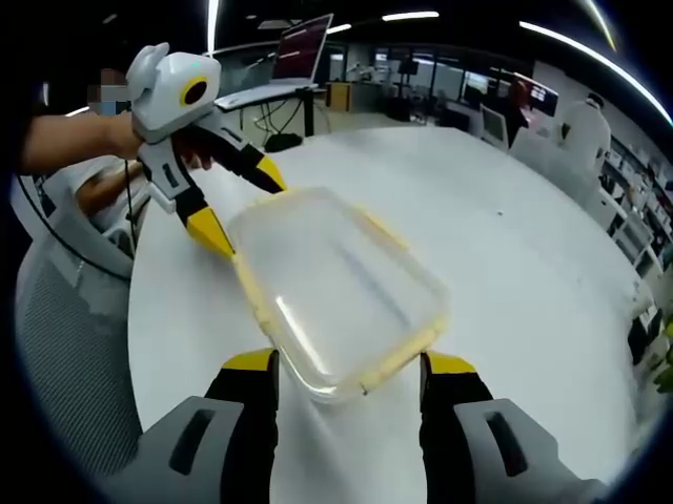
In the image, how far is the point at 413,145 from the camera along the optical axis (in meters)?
0.545

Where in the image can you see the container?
[337,288]

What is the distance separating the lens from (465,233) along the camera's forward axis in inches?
11.14

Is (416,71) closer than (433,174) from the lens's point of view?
No

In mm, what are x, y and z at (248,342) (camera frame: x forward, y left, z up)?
(172, 85, -77)

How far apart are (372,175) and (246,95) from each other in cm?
48.4

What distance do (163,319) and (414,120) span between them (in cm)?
506.5

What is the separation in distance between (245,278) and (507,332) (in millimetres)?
250

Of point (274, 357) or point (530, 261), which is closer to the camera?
point (274, 357)

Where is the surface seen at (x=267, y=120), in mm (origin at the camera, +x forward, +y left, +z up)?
(798, 338, 586)

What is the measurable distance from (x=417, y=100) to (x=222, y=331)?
5125mm

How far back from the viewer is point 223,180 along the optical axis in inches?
14.88

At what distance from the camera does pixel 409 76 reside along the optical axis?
3430mm

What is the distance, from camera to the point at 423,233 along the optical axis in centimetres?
27.8

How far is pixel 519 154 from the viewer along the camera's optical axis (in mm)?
656

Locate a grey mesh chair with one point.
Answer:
[63,347]

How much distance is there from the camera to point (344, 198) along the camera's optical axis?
327 mm

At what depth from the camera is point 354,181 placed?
1.204 ft

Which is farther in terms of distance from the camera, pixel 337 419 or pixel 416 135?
pixel 416 135
